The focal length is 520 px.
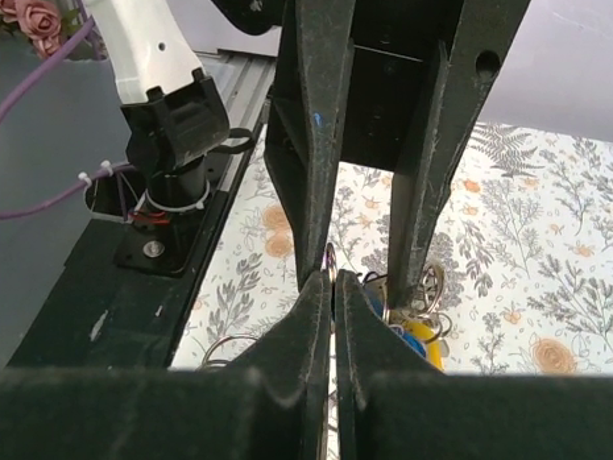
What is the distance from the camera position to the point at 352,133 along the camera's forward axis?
0.675 feet

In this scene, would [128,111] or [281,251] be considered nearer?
[128,111]

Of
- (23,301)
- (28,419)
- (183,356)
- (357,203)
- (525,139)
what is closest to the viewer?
(28,419)

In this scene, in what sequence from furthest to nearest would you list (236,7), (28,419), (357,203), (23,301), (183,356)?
(357,203) > (23,301) > (183,356) > (236,7) > (28,419)

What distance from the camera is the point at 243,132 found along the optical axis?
622 mm

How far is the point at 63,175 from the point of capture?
58.9 centimetres

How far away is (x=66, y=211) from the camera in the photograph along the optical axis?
552 millimetres

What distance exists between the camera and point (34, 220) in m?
0.541

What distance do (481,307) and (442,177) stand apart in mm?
380

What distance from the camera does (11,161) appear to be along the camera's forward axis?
23.54 inches

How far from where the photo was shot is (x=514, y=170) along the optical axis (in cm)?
65.1

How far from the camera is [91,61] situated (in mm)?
750

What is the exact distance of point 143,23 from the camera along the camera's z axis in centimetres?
42.1

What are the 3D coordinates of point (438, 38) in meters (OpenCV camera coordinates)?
(0.044, -0.064, 0.168)

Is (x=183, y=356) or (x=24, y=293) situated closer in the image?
(x=183, y=356)

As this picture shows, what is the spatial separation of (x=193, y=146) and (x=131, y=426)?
45.6 cm

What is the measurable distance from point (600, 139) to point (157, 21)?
0.681 metres

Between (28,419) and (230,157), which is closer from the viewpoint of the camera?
(28,419)

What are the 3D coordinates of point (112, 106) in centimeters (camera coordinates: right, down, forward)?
(-25.1, -16.1, 68.3)

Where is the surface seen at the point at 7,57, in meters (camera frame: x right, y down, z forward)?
(-0.417, -0.242, 0.738)

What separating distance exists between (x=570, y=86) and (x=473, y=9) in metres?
0.678

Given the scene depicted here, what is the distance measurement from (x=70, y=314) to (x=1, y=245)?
0.115m

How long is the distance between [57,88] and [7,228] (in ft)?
0.827
